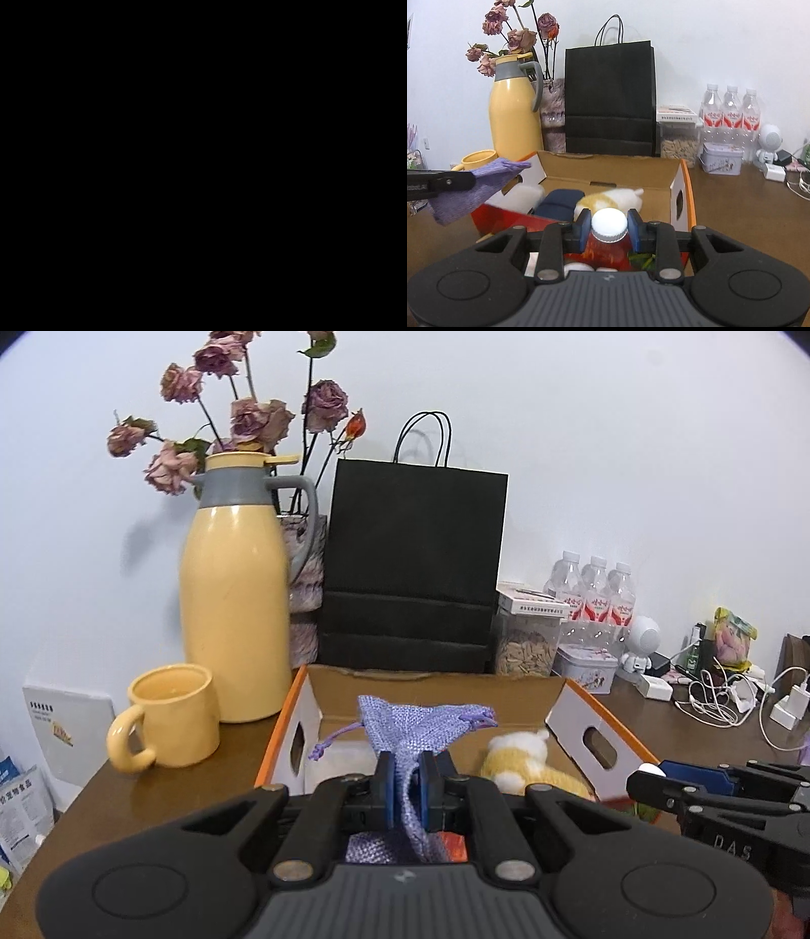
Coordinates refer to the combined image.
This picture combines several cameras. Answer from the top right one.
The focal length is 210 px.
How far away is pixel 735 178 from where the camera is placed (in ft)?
1.50

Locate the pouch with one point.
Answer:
[479,188]

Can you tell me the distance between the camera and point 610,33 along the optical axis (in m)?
0.57

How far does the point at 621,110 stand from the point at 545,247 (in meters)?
0.50

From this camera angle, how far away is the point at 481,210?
0.862ft

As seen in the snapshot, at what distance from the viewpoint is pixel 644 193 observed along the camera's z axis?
411mm

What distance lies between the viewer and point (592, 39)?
0.59 m

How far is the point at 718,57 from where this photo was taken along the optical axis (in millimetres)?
495

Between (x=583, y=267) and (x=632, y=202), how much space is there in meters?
0.13

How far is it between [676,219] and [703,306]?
0.26 meters

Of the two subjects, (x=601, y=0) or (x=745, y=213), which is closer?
(x=745, y=213)

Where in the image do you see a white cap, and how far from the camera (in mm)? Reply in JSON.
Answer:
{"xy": [609, 225], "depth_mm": 124}

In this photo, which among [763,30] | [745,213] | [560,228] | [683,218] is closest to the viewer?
[560,228]

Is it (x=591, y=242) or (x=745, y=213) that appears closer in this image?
(x=591, y=242)

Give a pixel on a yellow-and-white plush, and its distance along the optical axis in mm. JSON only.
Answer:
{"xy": [611, 198], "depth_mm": 302}

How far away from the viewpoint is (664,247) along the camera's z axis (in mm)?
73

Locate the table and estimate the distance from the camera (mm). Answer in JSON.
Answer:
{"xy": [750, 213], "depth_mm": 317}

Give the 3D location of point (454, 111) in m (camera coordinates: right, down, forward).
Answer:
(-0.866, -0.290, 0.908)

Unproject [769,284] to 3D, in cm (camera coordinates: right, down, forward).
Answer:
(4.7, 3.6, 4.0)

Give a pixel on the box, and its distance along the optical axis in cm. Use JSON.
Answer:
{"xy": [611, 168], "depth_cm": 43.7}

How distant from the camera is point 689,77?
548mm

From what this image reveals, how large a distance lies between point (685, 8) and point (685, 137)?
0.40 m
